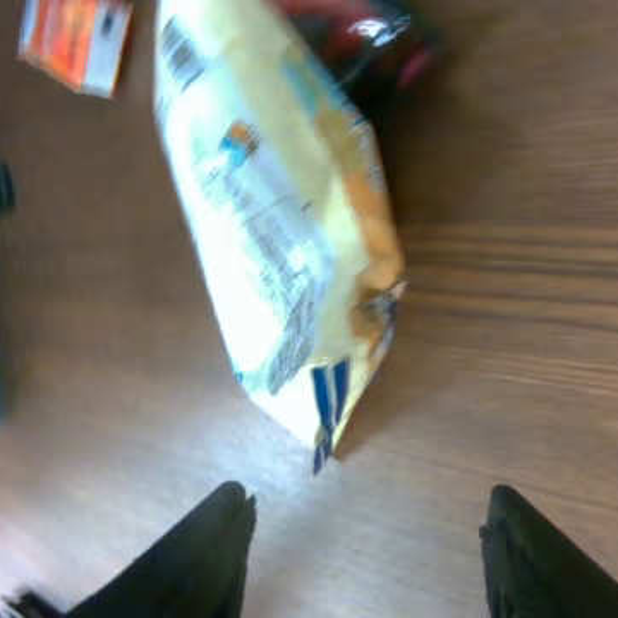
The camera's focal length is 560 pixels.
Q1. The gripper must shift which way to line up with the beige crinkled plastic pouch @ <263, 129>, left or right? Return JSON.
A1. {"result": "left"}

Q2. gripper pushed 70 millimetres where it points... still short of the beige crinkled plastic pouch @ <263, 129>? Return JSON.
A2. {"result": true}

